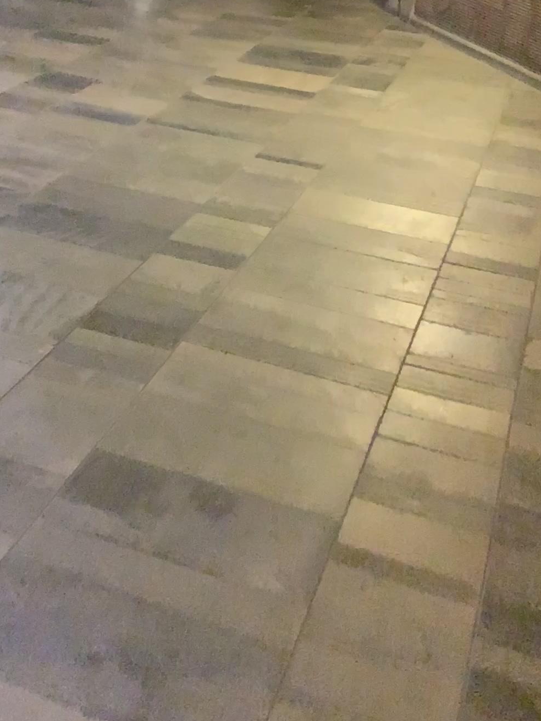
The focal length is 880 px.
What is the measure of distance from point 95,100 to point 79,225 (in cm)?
134

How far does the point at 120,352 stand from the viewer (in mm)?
2397

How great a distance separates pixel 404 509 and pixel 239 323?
82 centimetres

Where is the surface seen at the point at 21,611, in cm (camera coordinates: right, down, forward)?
(-47, 47, 166)

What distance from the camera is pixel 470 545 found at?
6.28 feet

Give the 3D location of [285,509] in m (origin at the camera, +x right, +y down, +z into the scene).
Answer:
(0.03, 0.33, 1.95)

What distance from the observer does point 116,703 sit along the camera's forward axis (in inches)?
60.0

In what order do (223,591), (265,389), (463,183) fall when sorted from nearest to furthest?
(223,591) → (265,389) → (463,183)

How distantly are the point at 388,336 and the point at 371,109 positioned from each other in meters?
2.11

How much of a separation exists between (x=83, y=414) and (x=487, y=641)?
1.06 meters

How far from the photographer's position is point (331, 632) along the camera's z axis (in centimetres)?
169

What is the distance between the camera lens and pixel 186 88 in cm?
438

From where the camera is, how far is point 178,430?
2146mm

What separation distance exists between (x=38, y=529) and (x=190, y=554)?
33 centimetres

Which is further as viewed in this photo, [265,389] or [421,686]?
[265,389]

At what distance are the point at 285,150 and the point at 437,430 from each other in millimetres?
1900

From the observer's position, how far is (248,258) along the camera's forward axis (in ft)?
9.56

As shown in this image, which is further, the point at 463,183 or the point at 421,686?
the point at 463,183

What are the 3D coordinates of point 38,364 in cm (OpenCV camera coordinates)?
(-62, 1, 232)

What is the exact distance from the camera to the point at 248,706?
154cm

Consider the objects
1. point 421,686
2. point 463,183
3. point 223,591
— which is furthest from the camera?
point 463,183

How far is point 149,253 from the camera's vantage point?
2.89m
